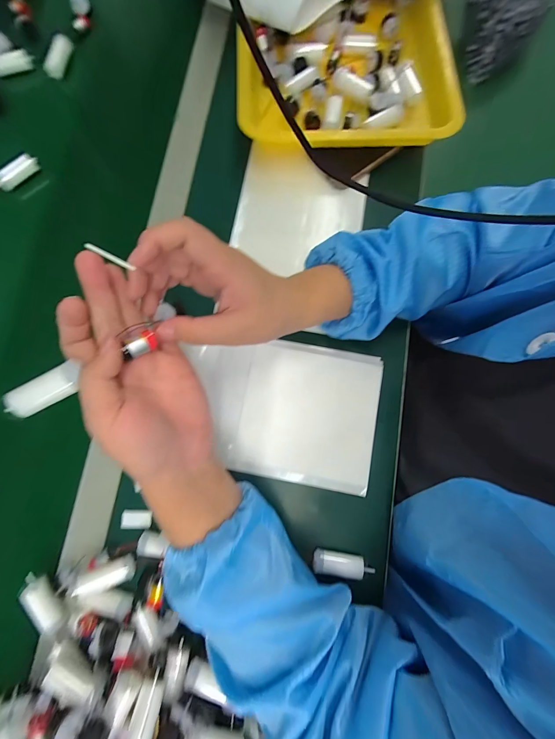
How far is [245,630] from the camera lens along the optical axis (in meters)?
0.227

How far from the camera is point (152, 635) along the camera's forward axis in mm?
300

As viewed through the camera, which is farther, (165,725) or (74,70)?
(74,70)

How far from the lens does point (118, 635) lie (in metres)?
0.296

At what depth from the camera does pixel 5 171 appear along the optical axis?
401 millimetres

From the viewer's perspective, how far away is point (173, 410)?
243mm

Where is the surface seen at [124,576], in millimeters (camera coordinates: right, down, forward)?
(-150, 202, 313)

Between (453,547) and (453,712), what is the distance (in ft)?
0.273

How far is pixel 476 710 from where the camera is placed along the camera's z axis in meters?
0.168

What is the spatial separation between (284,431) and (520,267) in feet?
0.883

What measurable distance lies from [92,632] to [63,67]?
0.702 meters

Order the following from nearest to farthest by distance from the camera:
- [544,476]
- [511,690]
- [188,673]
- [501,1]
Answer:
[511,690] → [544,476] → [188,673] → [501,1]

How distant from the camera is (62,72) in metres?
0.456

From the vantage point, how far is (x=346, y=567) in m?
0.318

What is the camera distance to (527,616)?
15.7 centimetres

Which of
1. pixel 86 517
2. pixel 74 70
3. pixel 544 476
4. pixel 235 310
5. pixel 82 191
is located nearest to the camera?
pixel 544 476

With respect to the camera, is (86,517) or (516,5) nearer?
(86,517)

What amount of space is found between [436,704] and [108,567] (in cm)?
28.7

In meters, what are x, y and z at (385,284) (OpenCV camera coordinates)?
(0.099, -0.078, 0.296)

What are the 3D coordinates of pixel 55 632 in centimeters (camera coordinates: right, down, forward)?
(-21.5, 25.4, 31.0)

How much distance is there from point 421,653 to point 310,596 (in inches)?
3.25

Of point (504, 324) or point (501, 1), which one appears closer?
point (504, 324)

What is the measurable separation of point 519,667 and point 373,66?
0.585 m
